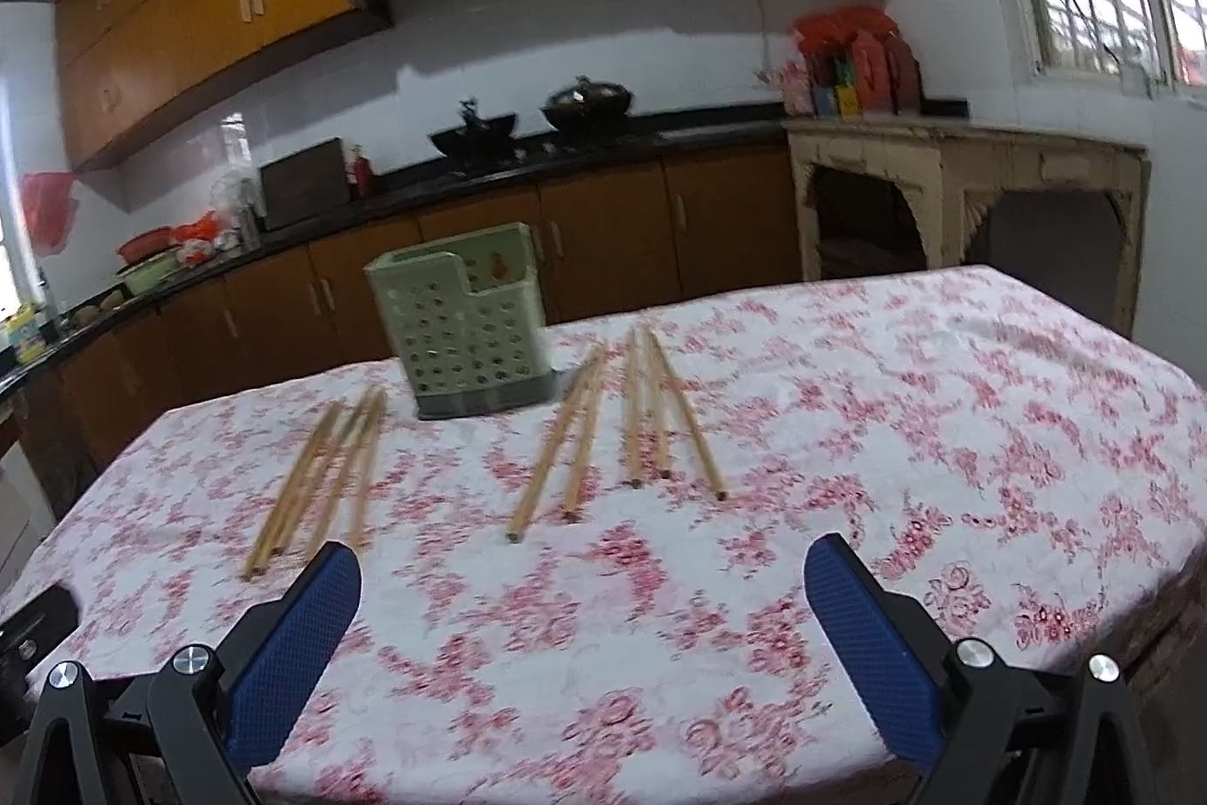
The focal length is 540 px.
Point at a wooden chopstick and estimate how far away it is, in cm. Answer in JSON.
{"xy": [693, 422], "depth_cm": 38.0}
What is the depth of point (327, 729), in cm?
19.8
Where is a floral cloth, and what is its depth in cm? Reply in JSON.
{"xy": [626, 685], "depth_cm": 20.9}
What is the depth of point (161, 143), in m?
1.760
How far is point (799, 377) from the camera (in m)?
0.417
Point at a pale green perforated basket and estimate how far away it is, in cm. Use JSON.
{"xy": [456, 301], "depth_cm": 41.0}
